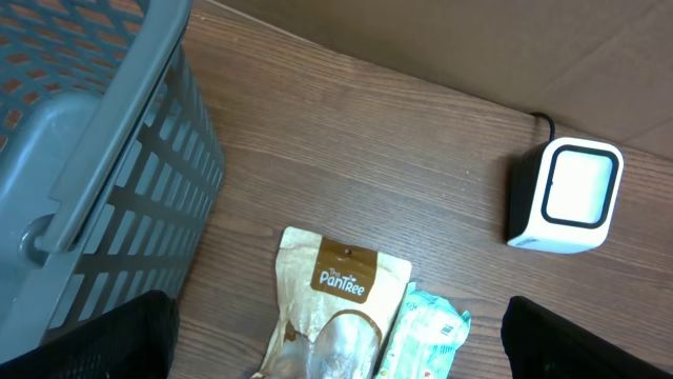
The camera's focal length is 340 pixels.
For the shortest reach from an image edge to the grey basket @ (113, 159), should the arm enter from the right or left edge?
left

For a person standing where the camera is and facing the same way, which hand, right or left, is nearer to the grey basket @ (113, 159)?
left

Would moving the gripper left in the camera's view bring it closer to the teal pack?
no

